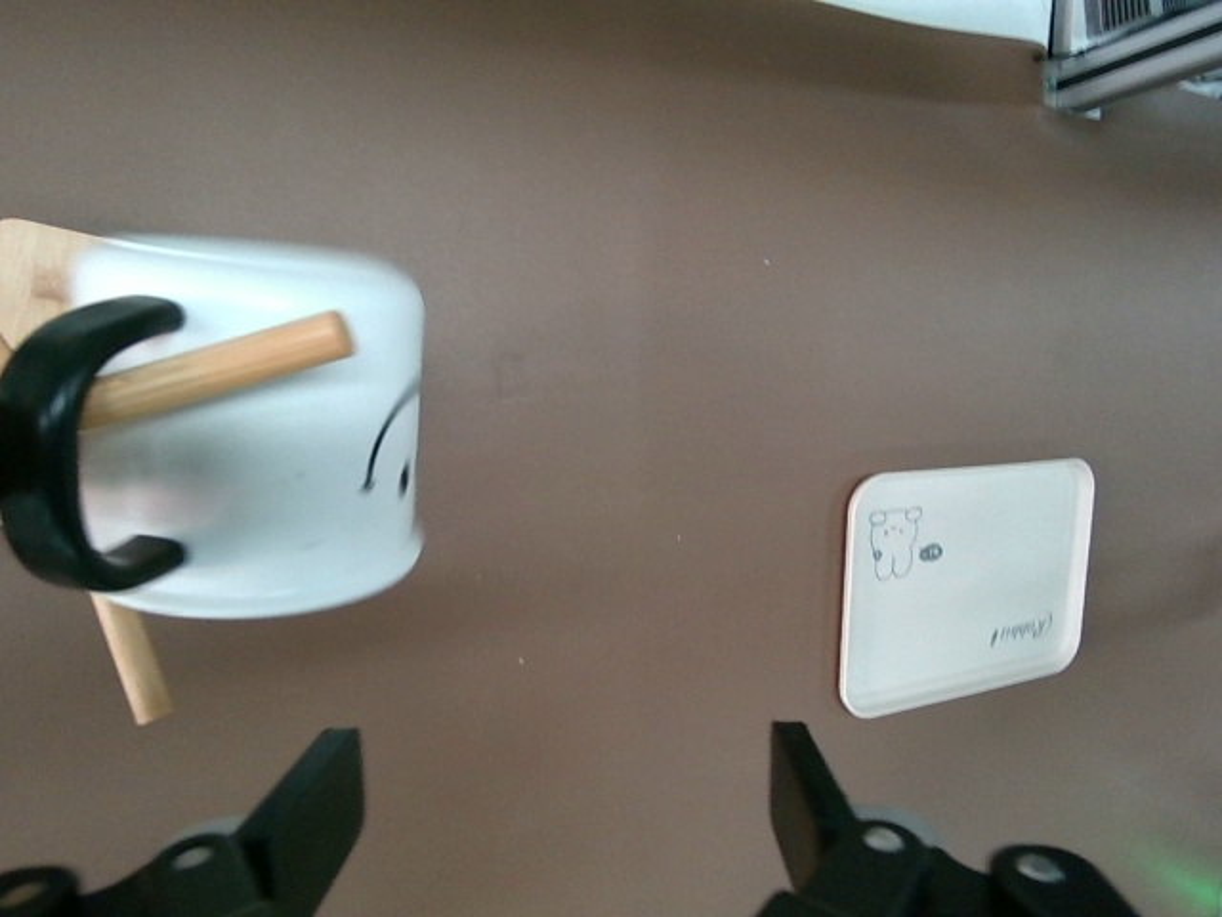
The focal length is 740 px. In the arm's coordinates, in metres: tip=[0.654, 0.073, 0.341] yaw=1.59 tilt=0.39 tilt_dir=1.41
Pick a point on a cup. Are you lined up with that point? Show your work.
Cup: at (260, 501)
Spot straight below the gripper: (402, 489)
Gap right in the image ≈ -0.061 m
Gap up in the image ≈ 0.051 m
Image right, in the arm's axes = (cos(yaw), sin(yaw)) = (cos(1.59), sin(1.59)) = (-0.019, 1.000)
Image up, in the arm's axes = (-sin(yaw), cos(yaw)) = (-1.000, -0.019)
Move = gap right × image right + gap up × image up = -0.061 × (-0.019, 1.000) + 0.051 × (-1.000, -0.019) = (-0.050, -0.062) m
Goal = tip + move = (0.654, 0.073) + (-0.050, -0.062) = (0.604, 0.011) m
Distance to move = √((-0.050)² + (-0.062)²) = 0.080 m
Lined up (within 0.02 m)? 0.080 ≥ 0.02, so no
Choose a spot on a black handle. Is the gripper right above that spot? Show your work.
Black handle: at (58, 362)
Spot straight below the gripper: (402, 489)
Gap right in the image ≈ -0.092 m
Gap up in the image ≈ 0.088 m
Image right, in the arm's axes = (cos(yaw), sin(yaw)) = (cos(1.59), sin(1.59)) = (-0.019, 1.000)
Image up, in the arm's axes = (-sin(yaw), cos(yaw)) = (-1.000, -0.019)
Move = gap right × image right + gap up × image up = -0.092 × (-0.019, 1.000) + 0.088 × (-1.000, -0.019) = (-0.086, -0.094) m
Goal = tip + move = (0.654, 0.073) + (-0.086, -0.094) = (0.568, -0.021) m
Distance to move = √((-0.086)² + (-0.094)²) = 0.127 m
Lined up (within 0.02 m)? 0.127 ≥ 0.02, so no
